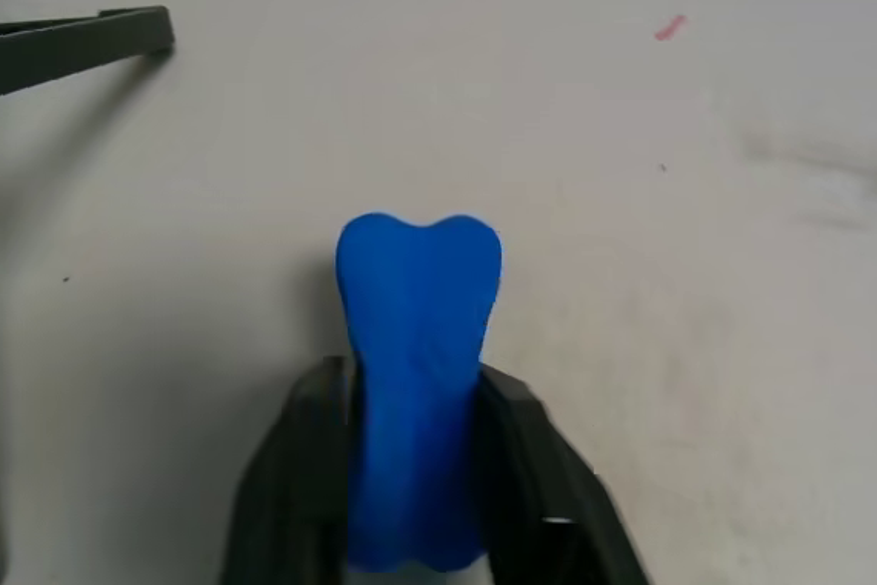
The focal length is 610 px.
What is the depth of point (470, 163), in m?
0.158
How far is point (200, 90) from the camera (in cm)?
17.3
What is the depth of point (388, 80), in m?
0.165
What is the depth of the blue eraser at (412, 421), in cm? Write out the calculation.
Actual size: about 6.4 cm
Opposite edges: (408, 561), (420, 225)
Apparent size = sqrt((420 - 408)^2 + (561 - 225)^2) = 336 px
Depth = focal length * actual size / apparent size = 610 * 6.4 / 336 = 11.6 cm
